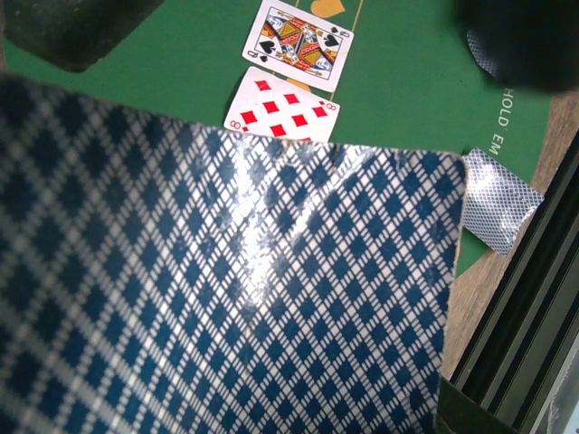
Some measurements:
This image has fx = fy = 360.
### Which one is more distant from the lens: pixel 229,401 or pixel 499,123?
pixel 499,123

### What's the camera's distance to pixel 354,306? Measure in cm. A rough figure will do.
5

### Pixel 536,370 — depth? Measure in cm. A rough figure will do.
33

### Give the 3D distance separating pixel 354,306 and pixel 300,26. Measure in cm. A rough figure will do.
32

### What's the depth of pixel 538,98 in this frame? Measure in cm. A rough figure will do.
34

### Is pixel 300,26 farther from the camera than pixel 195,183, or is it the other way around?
pixel 300,26

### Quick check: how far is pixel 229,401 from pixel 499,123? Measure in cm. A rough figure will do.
37

